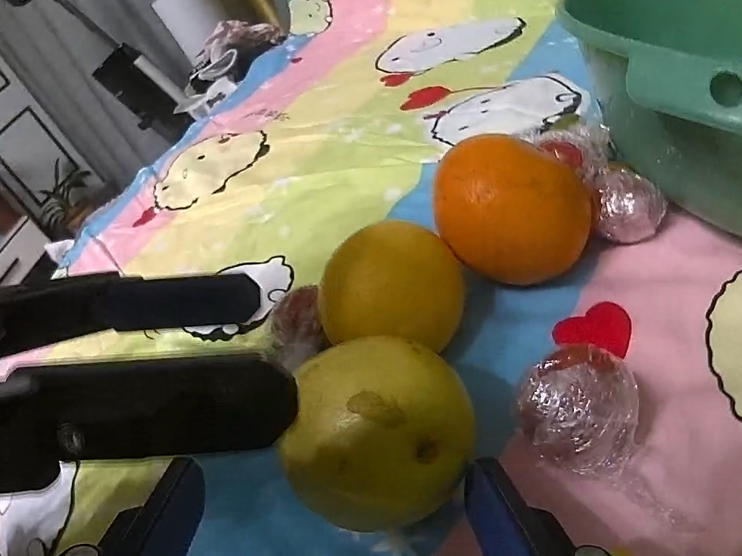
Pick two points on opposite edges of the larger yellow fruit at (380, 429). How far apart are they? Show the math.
True size ≈ 5.1 cm
Edge pixels: (354, 529), (404, 339)
Size in pixels = sqrt((404 - 354)^2 + (529 - 339)^2) = 196 px
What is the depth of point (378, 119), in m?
0.34
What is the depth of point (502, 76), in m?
0.30
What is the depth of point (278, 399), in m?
0.08
